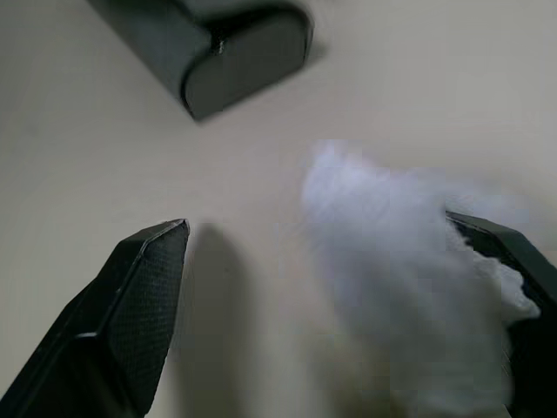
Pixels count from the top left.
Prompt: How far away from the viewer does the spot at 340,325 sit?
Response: 9.2 cm.

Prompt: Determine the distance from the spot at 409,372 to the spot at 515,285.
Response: 3.0 cm.

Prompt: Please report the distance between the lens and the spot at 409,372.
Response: 7.7 cm.

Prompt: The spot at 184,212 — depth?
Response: 12.0 cm.

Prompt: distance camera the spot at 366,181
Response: 10.1 cm.

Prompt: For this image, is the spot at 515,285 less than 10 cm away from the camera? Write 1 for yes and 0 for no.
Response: 1

